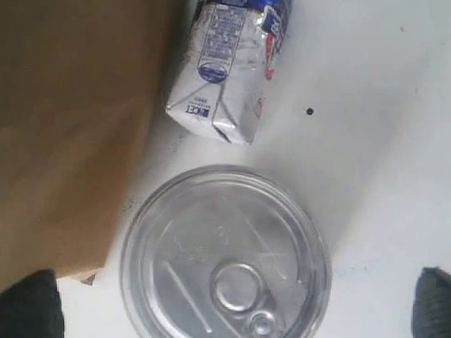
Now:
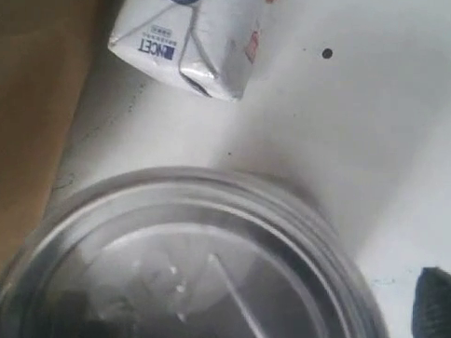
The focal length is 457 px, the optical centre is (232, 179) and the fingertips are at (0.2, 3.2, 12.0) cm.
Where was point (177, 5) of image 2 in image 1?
[210, 83]
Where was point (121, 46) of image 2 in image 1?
[174, 109]
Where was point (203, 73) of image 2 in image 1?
[228, 124]
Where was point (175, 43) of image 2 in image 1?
[210, 106]
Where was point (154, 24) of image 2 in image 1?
[195, 95]
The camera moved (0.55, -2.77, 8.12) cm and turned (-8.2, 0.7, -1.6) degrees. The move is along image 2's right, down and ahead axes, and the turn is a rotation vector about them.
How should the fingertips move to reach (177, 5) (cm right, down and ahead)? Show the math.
Match in image 1: (210, 83)
Lens distortion: small
Without the rotation = (210, 83) rotated by (8.2, -0.7, 1.6) degrees = (207, 11)
Parallax in x = 207 - 177 = 30 px
Pixels from centre = 207 - 232 = -25 px
Depth = (focal length * move right - pixels from centre * move ahead) / parallax = (457 * 0.55 - (-25) * 8.12) / 30 = (251.35 - (-203)) / 30 = 454.35 / 30 = 15.1 cm
Right of the camera = (x - centre x) * depth / focal length = (177 - 232) * 15.1 / 457 = -1.8 cm
Down from the camera = (y - centre y) * depth / focal length = (5 - 179) * 15.1 / 457 = -5.7 cm
From the fingertips = (right, down, depth) - fingertips = (-1.8, -5.7, 15.1) - (0.2, 3.2, 12.0) = (-2.0, -8.9, 3.1) cm
Is that point where the fingertips would close? no
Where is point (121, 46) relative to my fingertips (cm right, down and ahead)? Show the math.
Match in image 1: (174, 109)
Lens distortion: small
Without the rotation = (174, 109) rotated by (8.2, -0.7, 1.6) degrees = (169, 38)
Parallax in x = 169 - 121 = 48 px
Pixels from centre = 169 - 232 = -63 px
Depth = (focal length * move right - pixels from centre * move ahead) / parallax = (457 * 0.55 - (-63) * 8.12) / 48 = (251.35 - (-511.56)) / 48 = 762.91 / 48 = 15.9 cm
Right of the camera = (x - centre x) * depth / focal length = (121 - 232) * 15.9 / 457 = -3.9 cm
Down from the camera = (y - centre y) * depth / focal length = (46 - 179) * 15.9 / 457 = -4.6 cm
From the fingertips = (right, down, depth) - fingertips = (-3.9, -4.6, 15.9) - (0.2, 3.2, 12.0) = (-4.1, -7.8, 3.9) cm
Is that point where the fingertips would close? no
